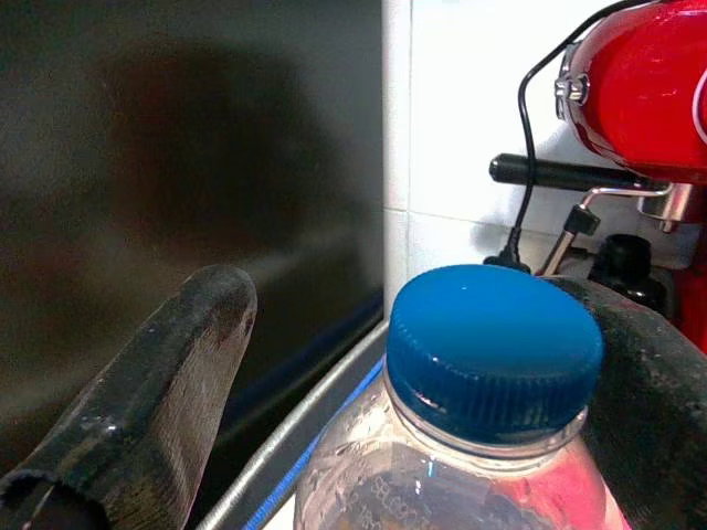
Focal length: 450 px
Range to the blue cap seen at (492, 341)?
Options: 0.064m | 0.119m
0.064m
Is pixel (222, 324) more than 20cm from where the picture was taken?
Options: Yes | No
No
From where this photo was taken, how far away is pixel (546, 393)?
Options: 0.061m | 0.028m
0.061m
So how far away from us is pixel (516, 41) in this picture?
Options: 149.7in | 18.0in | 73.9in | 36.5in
18.0in
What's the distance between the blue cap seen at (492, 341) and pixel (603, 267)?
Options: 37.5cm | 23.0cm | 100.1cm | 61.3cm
37.5cm
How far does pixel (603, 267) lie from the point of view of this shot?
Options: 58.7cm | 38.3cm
38.3cm
